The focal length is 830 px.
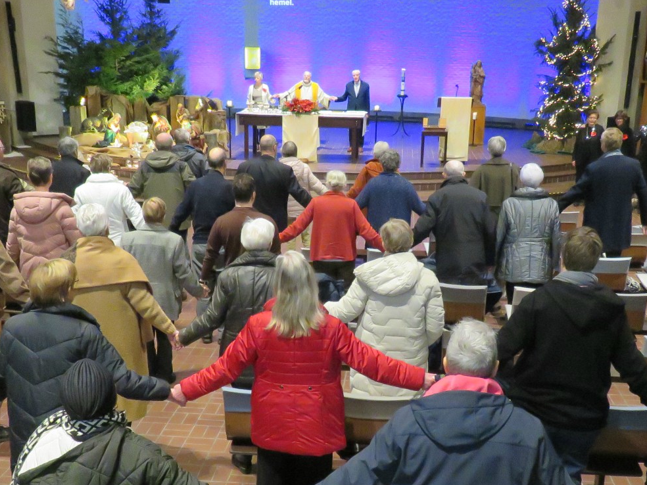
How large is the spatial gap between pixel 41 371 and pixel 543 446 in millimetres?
2068

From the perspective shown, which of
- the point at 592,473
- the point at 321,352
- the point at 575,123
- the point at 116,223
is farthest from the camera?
the point at 575,123

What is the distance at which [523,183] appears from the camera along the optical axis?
19.6 feet

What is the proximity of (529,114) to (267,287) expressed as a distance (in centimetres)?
1381

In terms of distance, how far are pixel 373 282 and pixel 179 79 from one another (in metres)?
12.1

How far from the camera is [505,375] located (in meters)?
3.61

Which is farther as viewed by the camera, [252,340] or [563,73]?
[563,73]

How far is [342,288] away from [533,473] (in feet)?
13.3

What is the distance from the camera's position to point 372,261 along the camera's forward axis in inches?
168

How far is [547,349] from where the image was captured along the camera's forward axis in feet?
11.1

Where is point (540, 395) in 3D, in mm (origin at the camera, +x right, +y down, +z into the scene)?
(911, 646, 3426)

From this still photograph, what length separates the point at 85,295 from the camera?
170 inches

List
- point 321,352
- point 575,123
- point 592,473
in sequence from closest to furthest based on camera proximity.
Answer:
point 321,352 → point 592,473 → point 575,123

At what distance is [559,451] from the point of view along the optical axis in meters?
3.46

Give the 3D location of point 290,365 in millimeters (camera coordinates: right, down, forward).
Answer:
(-130, 496, 3288)

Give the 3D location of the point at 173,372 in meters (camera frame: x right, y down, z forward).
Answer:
(-1.09, 0.96, 6.01)

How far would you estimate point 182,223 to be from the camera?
6.69 metres

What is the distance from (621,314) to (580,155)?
303 inches

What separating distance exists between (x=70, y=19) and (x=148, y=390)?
1353 cm

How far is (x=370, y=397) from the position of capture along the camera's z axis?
13.6 feet

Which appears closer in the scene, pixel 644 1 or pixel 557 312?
pixel 557 312

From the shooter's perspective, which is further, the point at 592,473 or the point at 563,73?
the point at 563,73

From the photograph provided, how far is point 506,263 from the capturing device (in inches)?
240
